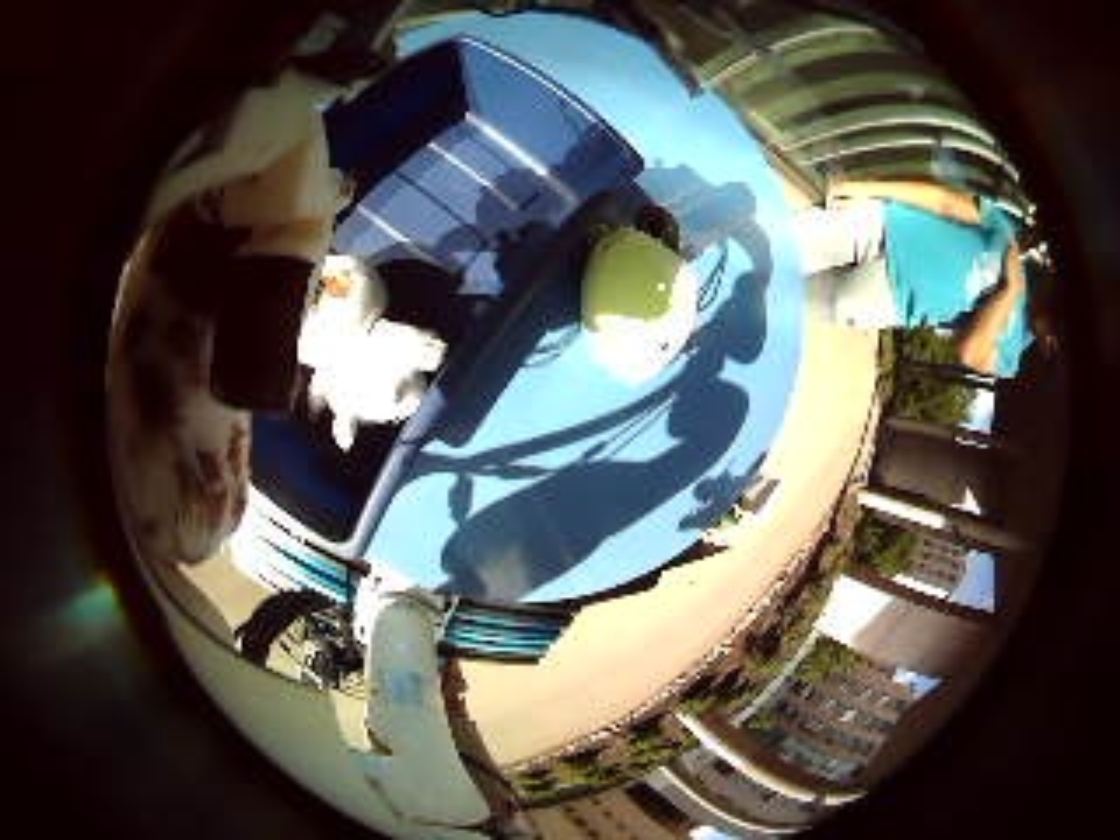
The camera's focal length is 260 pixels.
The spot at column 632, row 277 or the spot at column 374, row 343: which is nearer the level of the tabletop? the spot at column 374, row 343
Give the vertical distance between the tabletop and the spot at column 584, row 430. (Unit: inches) 0.0 inches
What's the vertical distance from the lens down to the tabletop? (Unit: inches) 10.4 inches
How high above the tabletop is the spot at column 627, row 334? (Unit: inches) 3.4 inches
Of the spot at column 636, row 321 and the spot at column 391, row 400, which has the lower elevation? the spot at column 391, row 400
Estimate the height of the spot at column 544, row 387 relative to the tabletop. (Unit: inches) 0.0 inches
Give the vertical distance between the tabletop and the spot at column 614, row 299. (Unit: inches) 3.3 inches
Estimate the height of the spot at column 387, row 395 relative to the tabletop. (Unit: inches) 2.8 inches
